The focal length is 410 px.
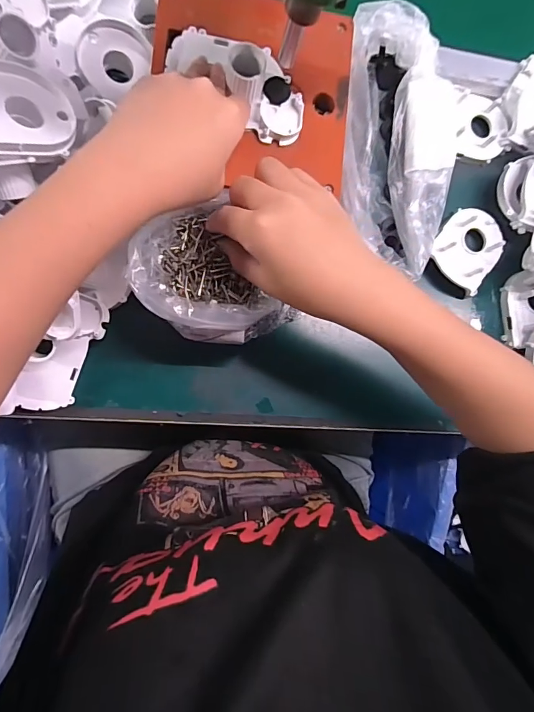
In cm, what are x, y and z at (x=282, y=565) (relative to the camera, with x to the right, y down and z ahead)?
(0.9, 12.0, 22.8)

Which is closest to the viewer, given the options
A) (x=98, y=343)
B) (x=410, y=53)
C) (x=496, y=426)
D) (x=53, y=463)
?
(x=496, y=426)

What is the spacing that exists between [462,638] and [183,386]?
0.263 m

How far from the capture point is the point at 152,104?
22.9 centimetres

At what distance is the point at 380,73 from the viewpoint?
0.410 m

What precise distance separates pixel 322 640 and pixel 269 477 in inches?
7.40

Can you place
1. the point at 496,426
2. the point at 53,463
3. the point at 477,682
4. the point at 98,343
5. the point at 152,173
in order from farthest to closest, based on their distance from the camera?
1. the point at 53,463
2. the point at 98,343
3. the point at 496,426
4. the point at 152,173
5. the point at 477,682

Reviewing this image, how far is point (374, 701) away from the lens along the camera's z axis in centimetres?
18.0

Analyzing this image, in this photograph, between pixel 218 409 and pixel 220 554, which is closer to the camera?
pixel 220 554

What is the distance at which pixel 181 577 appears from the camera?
218mm

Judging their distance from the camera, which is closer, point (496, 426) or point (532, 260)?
point (496, 426)

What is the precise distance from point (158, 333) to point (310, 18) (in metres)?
0.236

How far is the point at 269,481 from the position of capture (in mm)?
378

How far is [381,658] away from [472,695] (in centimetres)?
4.0

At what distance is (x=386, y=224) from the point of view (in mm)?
405

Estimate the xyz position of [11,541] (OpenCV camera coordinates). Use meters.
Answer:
(-0.296, 0.215, 0.456)

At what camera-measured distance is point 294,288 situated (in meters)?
0.259

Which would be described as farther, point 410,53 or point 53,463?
point 53,463

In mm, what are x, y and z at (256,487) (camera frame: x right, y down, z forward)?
(-10, 121, 368)

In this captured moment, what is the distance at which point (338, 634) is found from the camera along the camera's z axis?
20.0 cm

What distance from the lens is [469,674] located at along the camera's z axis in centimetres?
18.6

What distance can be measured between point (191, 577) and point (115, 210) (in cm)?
20.6

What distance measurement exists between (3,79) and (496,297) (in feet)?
1.488
